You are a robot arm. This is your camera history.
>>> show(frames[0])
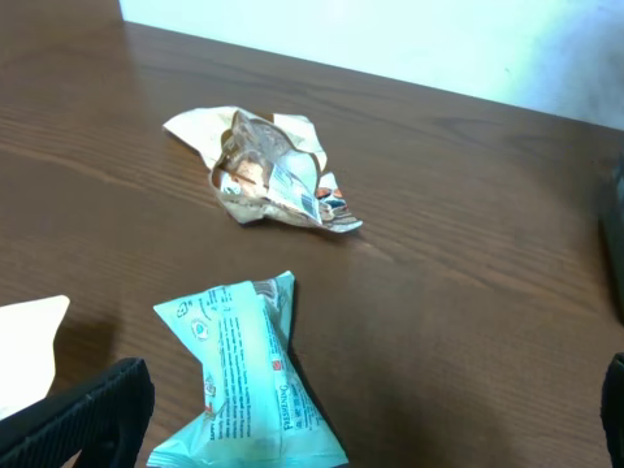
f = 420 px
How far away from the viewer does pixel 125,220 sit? From the viewpoint of this photo, pixel 125,220 is 13.7 in away.
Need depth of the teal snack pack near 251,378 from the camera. The depth of the teal snack pack near 251,378 is 8.1 in.
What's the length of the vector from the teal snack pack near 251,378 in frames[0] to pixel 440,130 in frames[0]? The distance separating the teal snack pack near 251,378 in frames[0] and pixel 440,130 in frames[0] is roughly 15.1 in.
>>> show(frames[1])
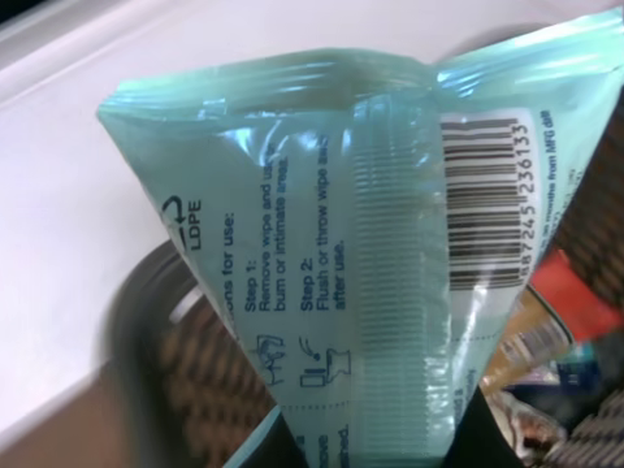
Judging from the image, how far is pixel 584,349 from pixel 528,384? Going straight from pixel 584,349 to pixel 528,384 covers 2.4 in.
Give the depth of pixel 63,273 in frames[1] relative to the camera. The range from the camera to pixel 63,273 in frames[1] is 18.7 in.
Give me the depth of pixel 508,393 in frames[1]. In camera coordinates, pixel 508,393 in frames[1] has a depth of 14.6 in.
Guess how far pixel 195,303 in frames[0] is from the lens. Along the camera's viewing axis, pixel 195,303 in frames[0] is 9.5 in out.
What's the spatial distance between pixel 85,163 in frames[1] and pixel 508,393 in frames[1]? Pixel 85,163 in frames[1] and pixel 508,393 in frames[1] sit about 18.5 in from each other.
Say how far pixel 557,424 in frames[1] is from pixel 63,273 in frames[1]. Pixel 557,424 in frames[1] and pixel 63,273 in frames[1] sit about 20.2 in from each other.
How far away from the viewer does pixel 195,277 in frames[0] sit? The depth of pixel 195,277 in frames[0] is 12.1 in.
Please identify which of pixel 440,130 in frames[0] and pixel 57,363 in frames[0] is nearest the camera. Of pixel 440,130 in frames[0] and pixel 57,363 in frames[0], the camera is closer to pixel 57,363 in frames[0].
